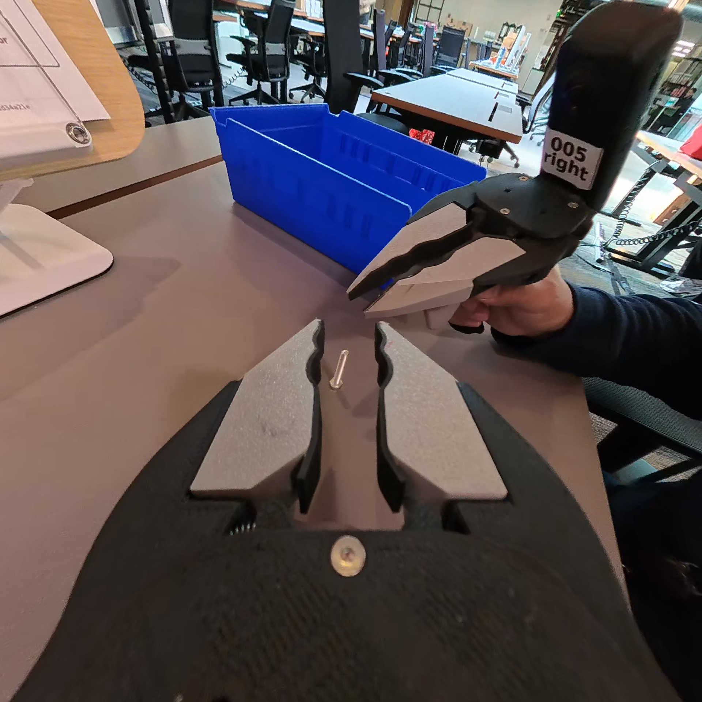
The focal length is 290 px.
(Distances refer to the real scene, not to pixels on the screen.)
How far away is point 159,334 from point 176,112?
3.135 m

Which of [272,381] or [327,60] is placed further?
[327,60]

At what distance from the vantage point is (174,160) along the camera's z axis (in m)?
0.470

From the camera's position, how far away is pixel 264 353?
0.833ft

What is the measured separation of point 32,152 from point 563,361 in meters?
0.441

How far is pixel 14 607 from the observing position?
13.5 cm

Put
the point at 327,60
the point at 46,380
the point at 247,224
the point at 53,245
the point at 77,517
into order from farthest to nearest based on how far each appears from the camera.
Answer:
the point at 327,60 → the point at 247,224 → the point at 53,245 → the point at 46,380 → the point at 77,517

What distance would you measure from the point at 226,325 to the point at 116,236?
18.4cm

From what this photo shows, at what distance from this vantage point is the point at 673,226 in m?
2.322

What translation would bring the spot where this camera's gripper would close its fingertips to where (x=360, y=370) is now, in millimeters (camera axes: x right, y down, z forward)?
(9, 32, 109)

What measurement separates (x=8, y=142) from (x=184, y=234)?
0.177m

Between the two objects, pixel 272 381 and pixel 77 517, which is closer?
pixel 272 381

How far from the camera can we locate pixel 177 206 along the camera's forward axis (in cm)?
38.4

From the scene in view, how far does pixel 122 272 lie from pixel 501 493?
35.6 centimetres

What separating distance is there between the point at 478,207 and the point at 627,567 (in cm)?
33.6

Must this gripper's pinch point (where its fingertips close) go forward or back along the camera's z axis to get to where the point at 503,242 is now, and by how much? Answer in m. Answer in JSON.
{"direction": "forward", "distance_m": 0.029}

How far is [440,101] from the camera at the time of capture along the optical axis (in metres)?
1.649

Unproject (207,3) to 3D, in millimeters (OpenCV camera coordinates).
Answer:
(-1017, -2461, 2088)

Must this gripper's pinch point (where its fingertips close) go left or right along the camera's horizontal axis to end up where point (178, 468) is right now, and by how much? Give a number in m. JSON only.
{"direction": "left", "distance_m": 0.039}

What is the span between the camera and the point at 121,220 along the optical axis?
0.341 m

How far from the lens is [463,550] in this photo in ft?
0.166

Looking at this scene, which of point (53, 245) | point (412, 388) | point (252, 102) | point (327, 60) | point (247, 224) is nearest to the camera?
point (412, 388)

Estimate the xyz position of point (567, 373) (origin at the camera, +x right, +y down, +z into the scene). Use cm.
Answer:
(22.7, 2.4, 30.8)

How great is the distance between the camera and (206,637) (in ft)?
0.136

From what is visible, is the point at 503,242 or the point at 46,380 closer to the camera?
the point at 503,242

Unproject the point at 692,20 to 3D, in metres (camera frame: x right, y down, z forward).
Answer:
(5.017, -4.851, 4.325)

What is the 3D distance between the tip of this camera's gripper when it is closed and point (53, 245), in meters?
0.334
